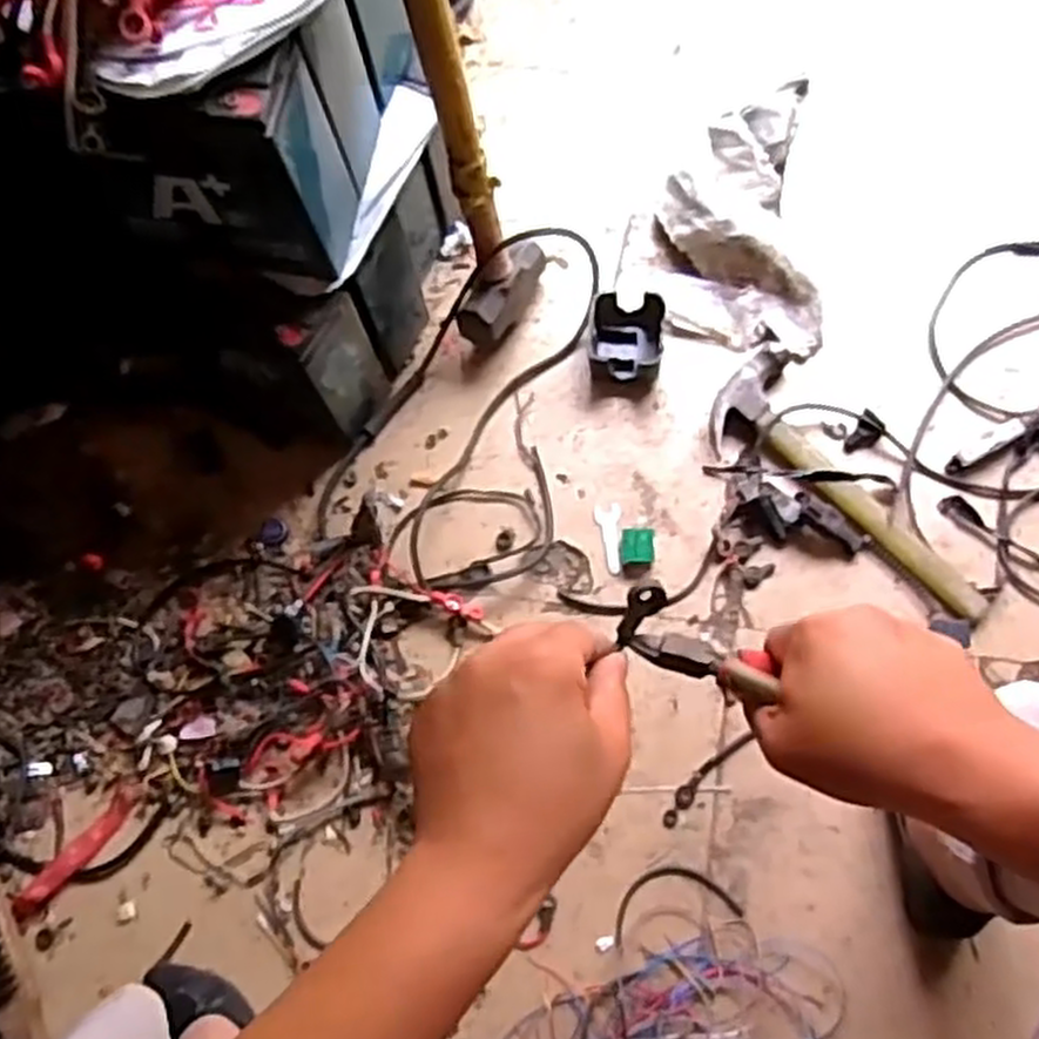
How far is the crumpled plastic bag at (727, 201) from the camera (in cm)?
93.5
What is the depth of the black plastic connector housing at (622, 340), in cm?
90.9
